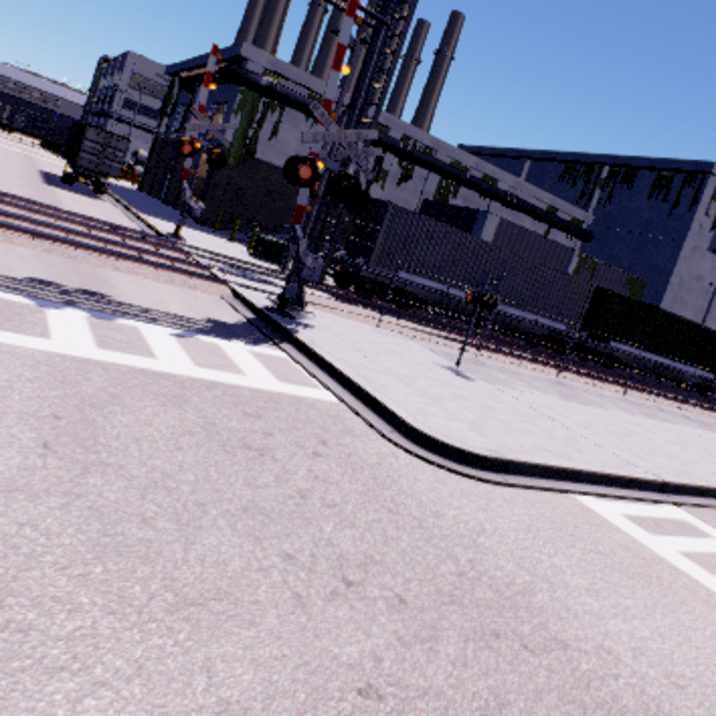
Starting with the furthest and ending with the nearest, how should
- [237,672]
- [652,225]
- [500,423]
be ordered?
[652,225] → [500,423] → [237,672]

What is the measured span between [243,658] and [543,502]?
19.6 ft

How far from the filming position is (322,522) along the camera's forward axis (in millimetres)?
6357

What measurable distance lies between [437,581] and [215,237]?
29.9m

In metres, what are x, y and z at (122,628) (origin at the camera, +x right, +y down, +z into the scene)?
(-1.39, 1.61, 4.16)

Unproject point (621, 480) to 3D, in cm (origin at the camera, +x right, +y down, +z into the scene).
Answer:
(471, 215, 1116)

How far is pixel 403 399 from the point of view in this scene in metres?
11.4

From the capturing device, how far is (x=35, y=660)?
12.2ft

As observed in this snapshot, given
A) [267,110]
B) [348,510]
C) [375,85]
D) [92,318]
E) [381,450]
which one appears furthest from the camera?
[267,110]

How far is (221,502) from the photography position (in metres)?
6.13

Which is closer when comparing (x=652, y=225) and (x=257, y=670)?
(x=257, y=670)

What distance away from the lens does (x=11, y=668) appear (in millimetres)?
3630

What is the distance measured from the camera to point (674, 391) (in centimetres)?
3636

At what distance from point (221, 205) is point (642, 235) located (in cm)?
3117

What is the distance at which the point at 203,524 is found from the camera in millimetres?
5640

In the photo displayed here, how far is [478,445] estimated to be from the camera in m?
9.95

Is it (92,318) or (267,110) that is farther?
(267,110)

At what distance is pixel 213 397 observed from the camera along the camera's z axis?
29.7ft

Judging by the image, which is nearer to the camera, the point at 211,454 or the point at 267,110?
the point at 211,454

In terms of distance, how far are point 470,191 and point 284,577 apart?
44.8m

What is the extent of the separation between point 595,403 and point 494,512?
1511 centimetres

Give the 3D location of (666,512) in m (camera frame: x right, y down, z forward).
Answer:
(5.31, 2.63, 10.74)

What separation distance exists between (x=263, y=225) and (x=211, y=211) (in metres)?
3.62
